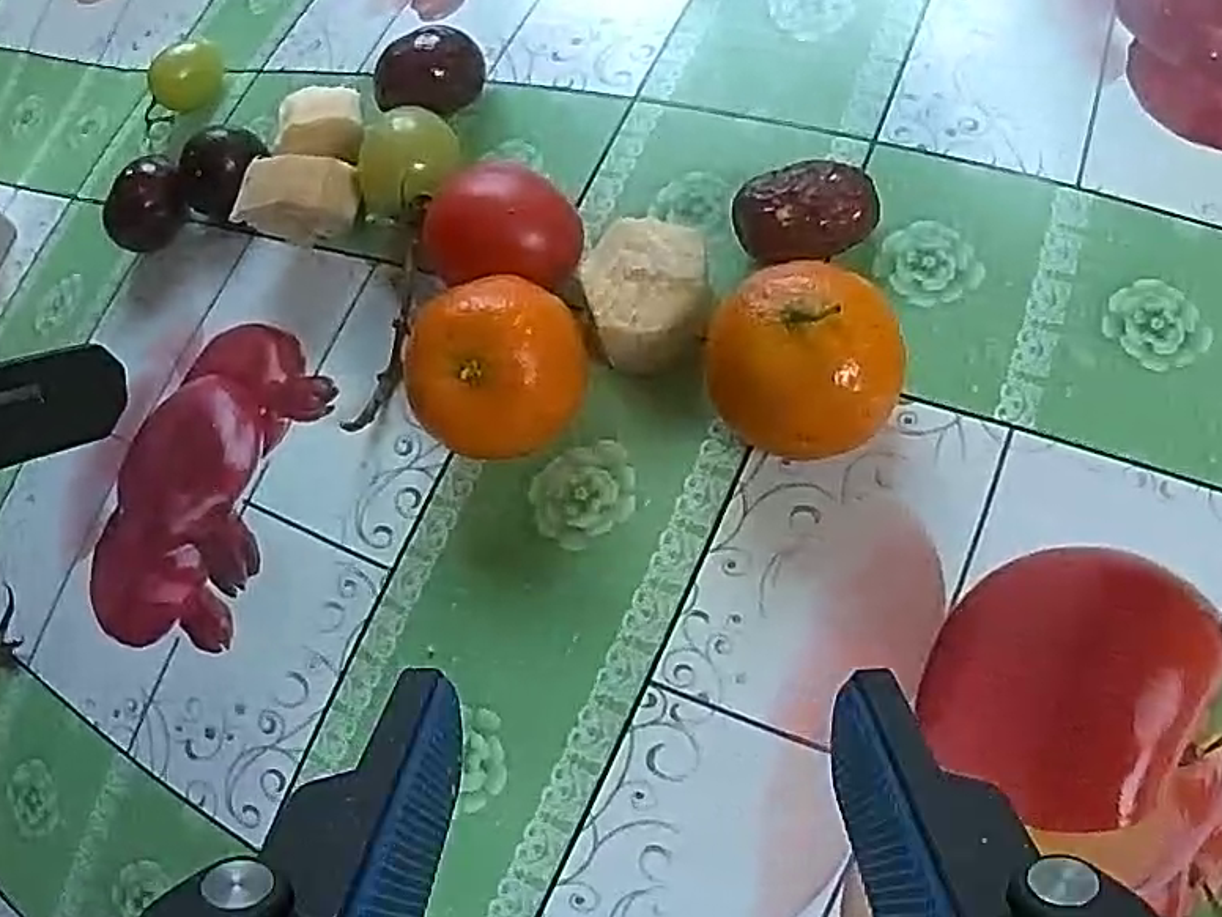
A straight line from the orange at pixel [800, 337] to the green fruit at pixel [189, 74] would be nine inches long.
From the lens, the green fruit at pixel [189, 74] is about eleven inches away.
